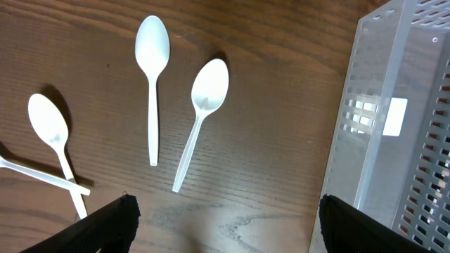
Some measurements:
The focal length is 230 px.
[request] which way to nudge the arm for the white spoon near x=49, y=125, left or right
[reply] From what I can see, left.
[request] Determine the axial distance between the fingertips and the white spoon near x=49, y=125.
[reply] Still 16 cm.
